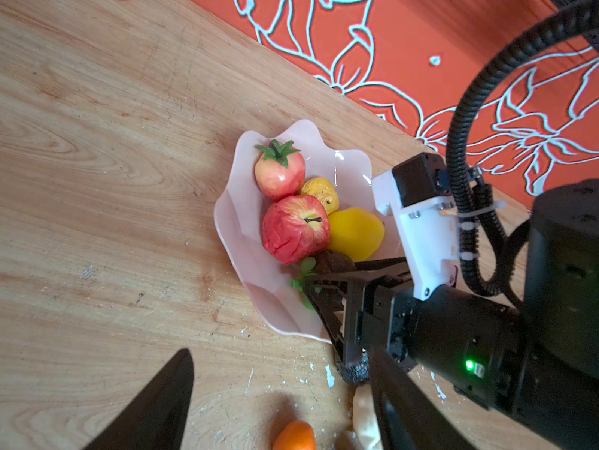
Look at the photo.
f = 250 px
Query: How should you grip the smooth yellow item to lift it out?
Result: Close your fingers gently around its widest part and lift straight up, without knocking the items beside it.
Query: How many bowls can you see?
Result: One
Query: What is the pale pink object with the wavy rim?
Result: A bowl
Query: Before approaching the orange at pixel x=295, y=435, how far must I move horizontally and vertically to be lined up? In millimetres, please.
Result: Right 15 mm, down 165 mm.
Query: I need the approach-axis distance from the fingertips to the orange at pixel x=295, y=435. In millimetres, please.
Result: 51 mm.
